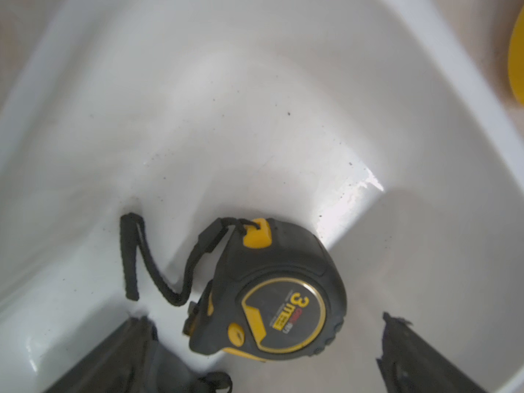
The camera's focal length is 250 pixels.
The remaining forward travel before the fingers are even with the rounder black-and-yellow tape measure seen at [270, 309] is 6mm.
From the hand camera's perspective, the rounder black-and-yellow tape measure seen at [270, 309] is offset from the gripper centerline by 1mm up.
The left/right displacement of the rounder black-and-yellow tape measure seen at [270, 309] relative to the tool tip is 6mm right.
